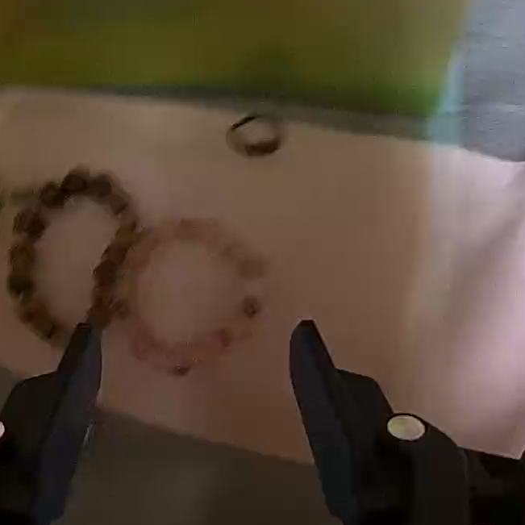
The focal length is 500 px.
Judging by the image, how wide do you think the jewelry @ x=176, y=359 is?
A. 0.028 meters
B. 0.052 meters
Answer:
B
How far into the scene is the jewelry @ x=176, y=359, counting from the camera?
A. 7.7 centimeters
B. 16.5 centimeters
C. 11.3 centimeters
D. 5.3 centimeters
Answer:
B
